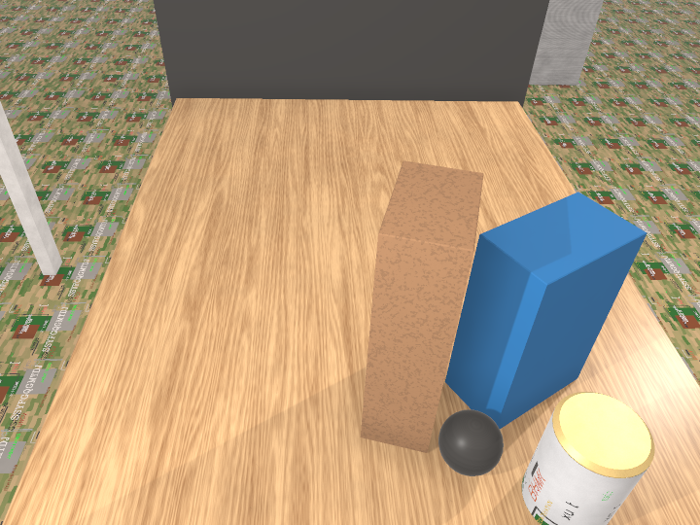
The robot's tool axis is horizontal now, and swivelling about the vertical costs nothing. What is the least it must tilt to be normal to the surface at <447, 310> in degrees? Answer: 0
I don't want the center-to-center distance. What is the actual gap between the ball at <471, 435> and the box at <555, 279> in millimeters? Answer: 14
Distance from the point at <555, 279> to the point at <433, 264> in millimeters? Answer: 106
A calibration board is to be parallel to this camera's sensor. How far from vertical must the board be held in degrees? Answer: 41
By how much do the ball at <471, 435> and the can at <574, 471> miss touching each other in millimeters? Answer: 24
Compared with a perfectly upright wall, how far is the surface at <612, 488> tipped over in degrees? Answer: 0
